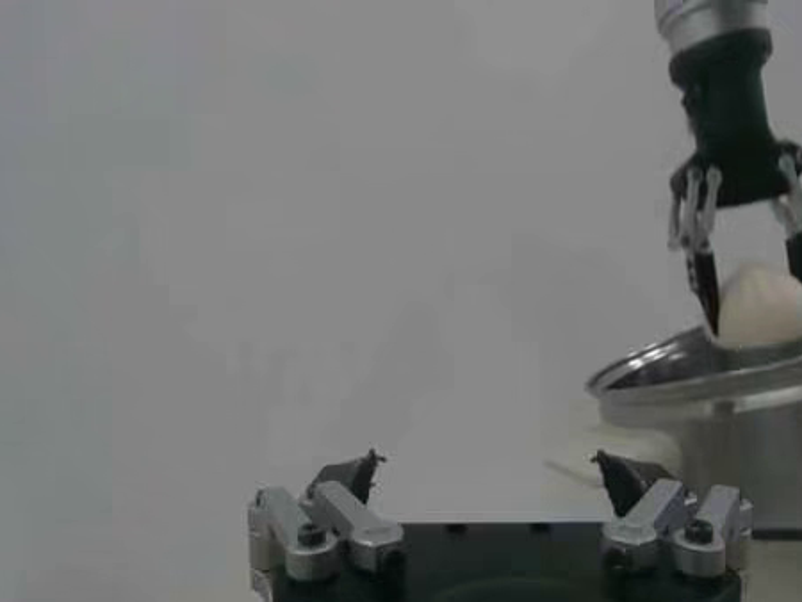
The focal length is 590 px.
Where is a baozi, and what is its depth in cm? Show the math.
Pixel: (765, 305)
Edge pixels: (763, 347), (773, 269)
Size in the image = √((773 - 763)² + (347 - 269)²) = 79 px
Actual size ≈ 5.0 cm
Distance = focal length × actual size / size in the image = 590 × 5.0 / 79 = 37.3 cm
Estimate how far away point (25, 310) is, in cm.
56.4
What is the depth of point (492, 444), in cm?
62.4
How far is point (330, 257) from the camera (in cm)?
60.0
